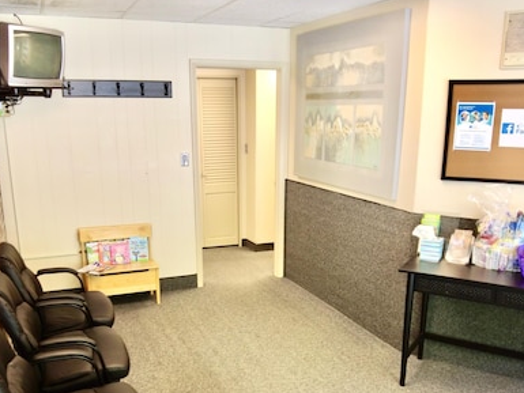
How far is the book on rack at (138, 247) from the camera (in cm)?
478.5
